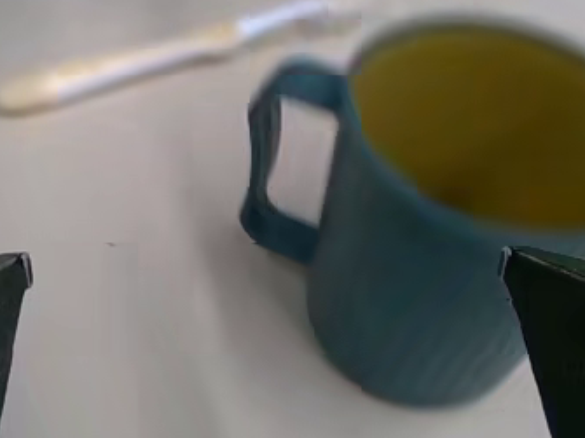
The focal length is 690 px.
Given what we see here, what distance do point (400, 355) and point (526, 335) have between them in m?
0.098

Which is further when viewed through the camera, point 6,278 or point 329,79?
point 329,79

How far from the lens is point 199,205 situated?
254 mm

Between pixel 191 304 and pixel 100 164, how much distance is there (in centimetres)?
7.1

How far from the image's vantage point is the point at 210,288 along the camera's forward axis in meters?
0.232

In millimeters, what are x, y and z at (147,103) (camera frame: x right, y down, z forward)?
(-61, -48, 284)

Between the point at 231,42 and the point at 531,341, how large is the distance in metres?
0.238

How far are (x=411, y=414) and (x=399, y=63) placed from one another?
0.347 ft

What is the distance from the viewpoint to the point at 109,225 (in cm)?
24.3

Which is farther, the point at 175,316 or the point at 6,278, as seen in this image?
the point at 175,316

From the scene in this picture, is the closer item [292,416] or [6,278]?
[6,278]

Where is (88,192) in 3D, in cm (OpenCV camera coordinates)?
(-7.6, -1.0, 25.1)

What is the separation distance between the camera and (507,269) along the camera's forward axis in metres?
0.106

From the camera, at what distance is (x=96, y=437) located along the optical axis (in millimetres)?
196

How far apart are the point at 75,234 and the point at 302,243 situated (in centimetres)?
8.1

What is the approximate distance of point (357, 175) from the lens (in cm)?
16.6

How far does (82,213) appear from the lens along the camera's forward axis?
24.4 centimetres

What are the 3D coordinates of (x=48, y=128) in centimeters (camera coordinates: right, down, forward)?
(-9.8, -3.6, 26.8)

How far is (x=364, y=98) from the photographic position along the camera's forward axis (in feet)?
0.617

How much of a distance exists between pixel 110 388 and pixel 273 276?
0.067 m

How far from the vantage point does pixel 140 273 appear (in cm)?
23.2
